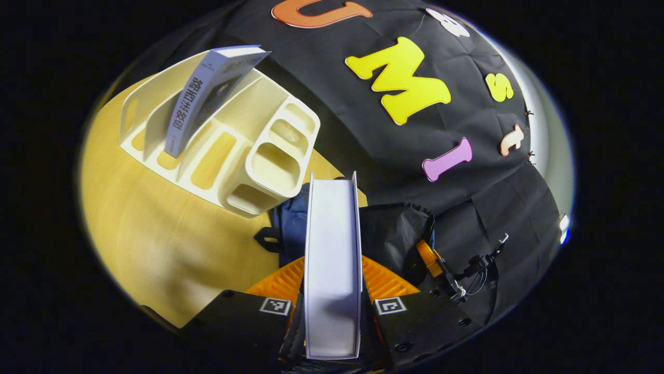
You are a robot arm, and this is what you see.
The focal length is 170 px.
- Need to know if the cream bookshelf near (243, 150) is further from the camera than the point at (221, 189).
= yes
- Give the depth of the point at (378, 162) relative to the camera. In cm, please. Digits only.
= 69.3
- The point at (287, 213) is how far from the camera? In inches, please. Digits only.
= 14.1
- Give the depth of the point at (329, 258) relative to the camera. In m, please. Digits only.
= 0.100
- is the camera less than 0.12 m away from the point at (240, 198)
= no
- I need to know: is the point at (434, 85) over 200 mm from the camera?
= yes
